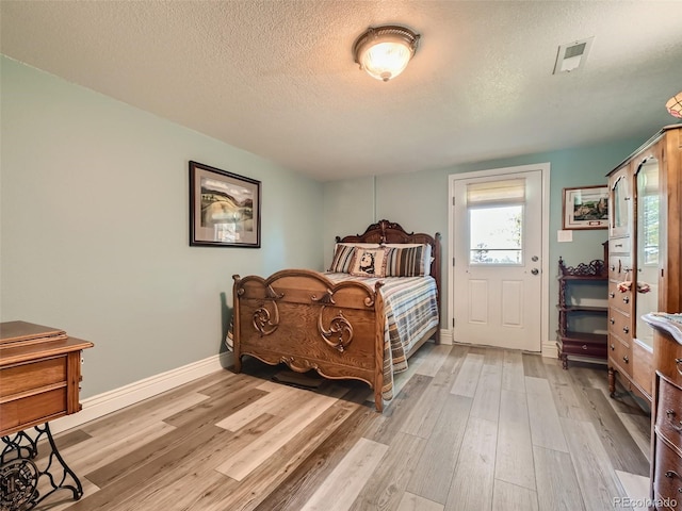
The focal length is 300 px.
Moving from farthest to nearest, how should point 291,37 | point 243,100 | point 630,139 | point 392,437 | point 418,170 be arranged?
point 418,170, point 630,139, point 243,100, point 392,437, point 291,37

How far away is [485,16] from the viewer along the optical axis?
1331 mm

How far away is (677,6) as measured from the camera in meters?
1.27

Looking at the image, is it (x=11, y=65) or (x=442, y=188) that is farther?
(x=442, y=188)

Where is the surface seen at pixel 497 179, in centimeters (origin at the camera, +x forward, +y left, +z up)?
(341, -178, 87)

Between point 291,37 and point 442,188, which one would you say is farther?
point 442,188

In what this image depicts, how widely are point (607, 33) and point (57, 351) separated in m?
2.78

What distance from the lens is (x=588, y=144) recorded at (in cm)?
294

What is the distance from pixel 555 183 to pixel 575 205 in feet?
0.99

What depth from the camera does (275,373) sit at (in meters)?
2.72

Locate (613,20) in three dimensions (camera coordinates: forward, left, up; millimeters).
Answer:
(1341, -1220, 1053)

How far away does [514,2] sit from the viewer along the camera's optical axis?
49.7 inches

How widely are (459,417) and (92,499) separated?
1.99 m

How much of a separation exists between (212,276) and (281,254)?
41.1 inches

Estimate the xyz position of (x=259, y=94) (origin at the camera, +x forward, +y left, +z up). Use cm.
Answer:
(200, 55, 108)

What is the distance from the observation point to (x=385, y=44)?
4.69 feet

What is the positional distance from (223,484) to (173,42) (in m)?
2.17

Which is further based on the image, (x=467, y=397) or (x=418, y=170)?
(x=418, y=170)

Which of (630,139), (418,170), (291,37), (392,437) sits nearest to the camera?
(291,37)

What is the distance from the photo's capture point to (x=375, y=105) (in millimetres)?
2148

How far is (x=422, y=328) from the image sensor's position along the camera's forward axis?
2984 millimetres

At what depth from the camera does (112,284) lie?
206cm

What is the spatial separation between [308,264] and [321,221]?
70 cm
